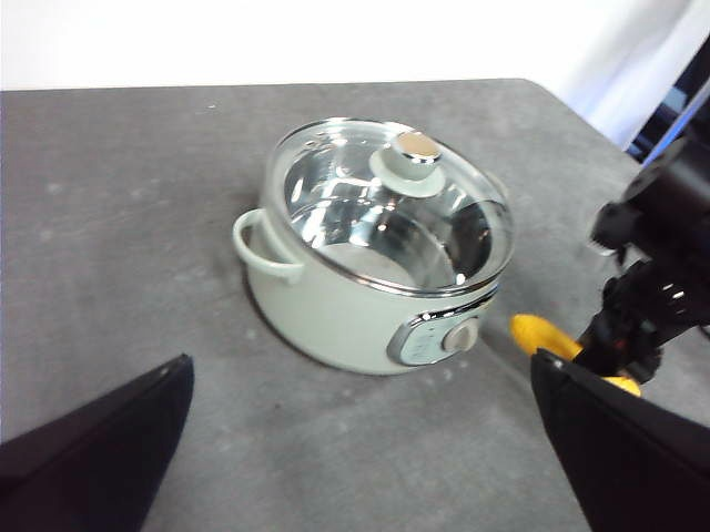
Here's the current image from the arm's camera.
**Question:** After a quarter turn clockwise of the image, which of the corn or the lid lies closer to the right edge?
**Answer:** the lid

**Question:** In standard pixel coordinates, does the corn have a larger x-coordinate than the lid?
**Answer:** yes

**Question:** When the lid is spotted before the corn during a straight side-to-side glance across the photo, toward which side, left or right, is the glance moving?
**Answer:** right

